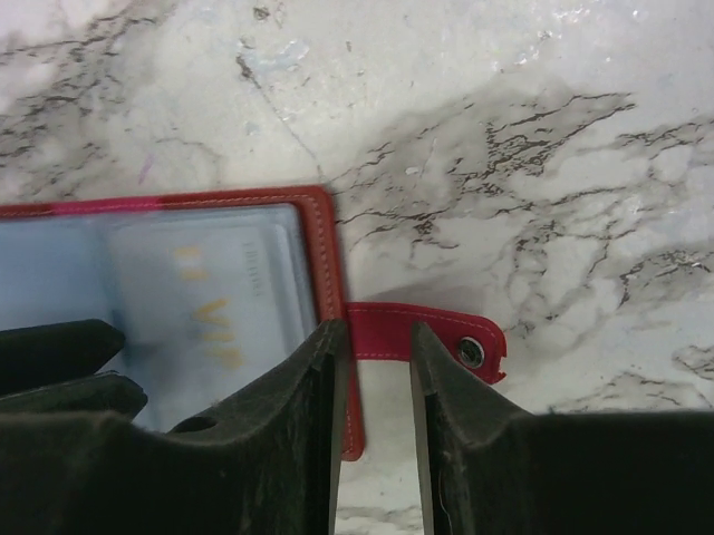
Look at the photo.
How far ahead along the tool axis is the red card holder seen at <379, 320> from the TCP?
0.011 metres.
